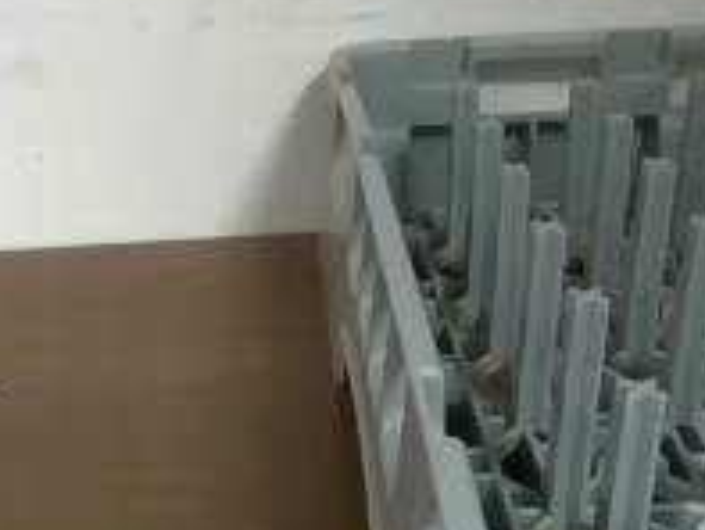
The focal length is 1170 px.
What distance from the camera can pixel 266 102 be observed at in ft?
2.040

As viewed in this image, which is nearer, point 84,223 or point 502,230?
point 502,230

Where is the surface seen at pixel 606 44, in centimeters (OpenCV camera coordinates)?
(12.8, -11.2, 63.1)

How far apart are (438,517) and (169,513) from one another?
20.0 centimetres

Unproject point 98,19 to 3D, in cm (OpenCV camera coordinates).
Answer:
(-13.0, -12.4, 59.1)

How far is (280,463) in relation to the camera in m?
0.445

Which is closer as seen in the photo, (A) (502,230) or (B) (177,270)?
(A) (502,230)

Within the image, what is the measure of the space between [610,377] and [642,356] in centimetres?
5.8

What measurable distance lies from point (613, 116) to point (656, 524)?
0.992ft

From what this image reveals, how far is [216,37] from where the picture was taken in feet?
1.984

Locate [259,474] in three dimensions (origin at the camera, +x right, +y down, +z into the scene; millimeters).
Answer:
(-36, 80, 437)

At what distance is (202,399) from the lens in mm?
487

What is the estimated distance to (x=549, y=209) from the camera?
649 millimetres

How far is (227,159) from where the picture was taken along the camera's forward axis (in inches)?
24.82

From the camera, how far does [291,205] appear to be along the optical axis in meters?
0.647

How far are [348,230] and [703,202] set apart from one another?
0.771 ft

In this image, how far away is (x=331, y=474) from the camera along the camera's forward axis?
1.438 ft

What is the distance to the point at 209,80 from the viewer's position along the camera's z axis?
61.2 cm

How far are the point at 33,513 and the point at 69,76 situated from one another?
0.880ft

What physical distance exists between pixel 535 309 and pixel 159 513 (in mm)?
152
